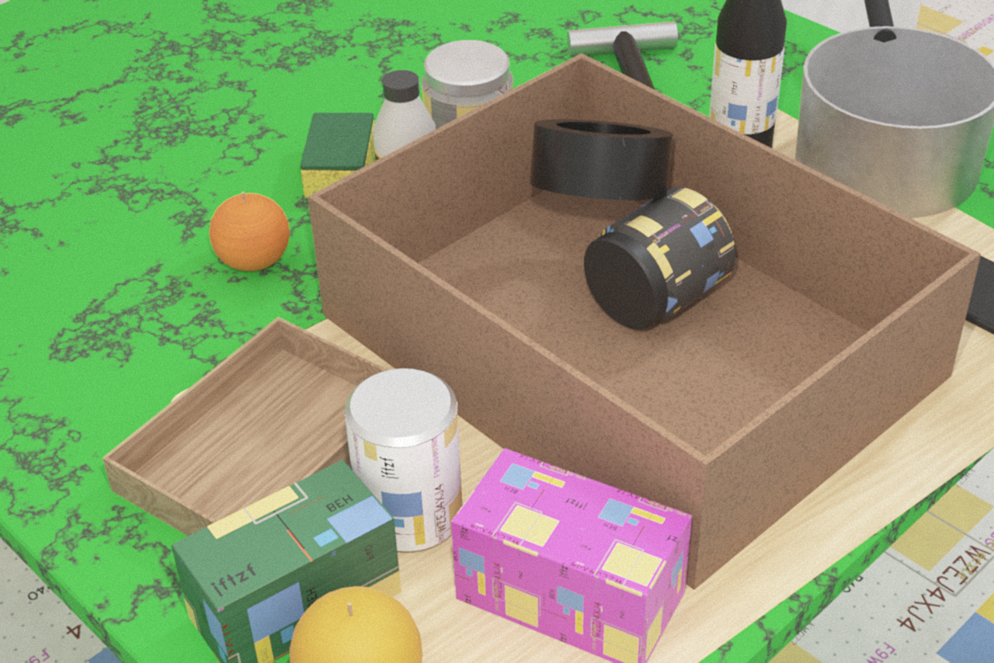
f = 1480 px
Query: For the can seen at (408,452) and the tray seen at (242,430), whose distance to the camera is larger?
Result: the tray
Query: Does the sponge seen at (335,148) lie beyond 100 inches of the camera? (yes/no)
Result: no
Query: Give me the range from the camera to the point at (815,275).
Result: roughly 47.0 inches
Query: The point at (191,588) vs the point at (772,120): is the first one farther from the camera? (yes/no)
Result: no
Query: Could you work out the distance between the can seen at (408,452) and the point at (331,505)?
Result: roughly 2.4 inches
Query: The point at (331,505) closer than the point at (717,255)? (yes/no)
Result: yes
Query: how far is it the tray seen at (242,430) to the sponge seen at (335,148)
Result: roughly 13.0 inches
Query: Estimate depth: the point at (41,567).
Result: roughly 40.4 inches
